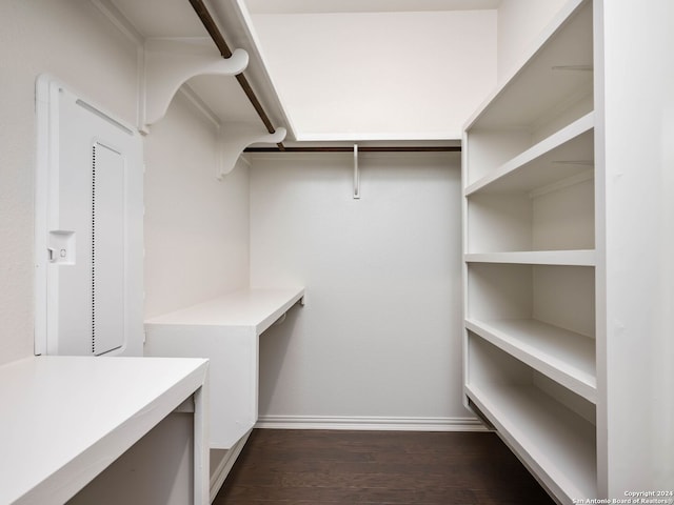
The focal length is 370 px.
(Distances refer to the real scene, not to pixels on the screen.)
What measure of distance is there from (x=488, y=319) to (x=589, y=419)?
0.54 m

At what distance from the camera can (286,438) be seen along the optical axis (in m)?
2.07

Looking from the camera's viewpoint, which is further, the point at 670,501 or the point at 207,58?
the point at 207,58

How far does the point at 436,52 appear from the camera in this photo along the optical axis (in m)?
2.20

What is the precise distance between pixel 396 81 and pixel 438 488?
215cm

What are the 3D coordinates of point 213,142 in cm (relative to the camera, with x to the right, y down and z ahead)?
(-56, -50, 167)

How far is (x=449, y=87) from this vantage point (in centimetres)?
220

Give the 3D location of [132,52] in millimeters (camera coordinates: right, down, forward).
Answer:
(-587, -575, 1060)

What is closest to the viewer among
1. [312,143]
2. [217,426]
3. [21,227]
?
[21,227]

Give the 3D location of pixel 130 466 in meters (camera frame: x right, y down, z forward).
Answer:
(-0.40, 0.41, 0.71)

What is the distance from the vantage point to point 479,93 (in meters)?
2.19

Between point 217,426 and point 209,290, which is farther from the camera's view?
point 209,290

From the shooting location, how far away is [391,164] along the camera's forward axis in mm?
2188

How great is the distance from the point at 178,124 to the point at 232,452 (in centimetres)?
150

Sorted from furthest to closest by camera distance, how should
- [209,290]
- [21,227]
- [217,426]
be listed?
[209,290]
[217,426]
[21,227]

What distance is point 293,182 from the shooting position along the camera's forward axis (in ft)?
7.30

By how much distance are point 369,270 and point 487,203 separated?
0.77 metres

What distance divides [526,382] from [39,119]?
79.0 inches

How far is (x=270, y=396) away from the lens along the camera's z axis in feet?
7.23

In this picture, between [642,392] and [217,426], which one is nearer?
[642,392]

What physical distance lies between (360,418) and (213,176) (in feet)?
5.19

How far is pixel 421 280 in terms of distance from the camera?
7.17 feet

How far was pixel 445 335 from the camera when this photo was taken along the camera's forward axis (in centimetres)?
218
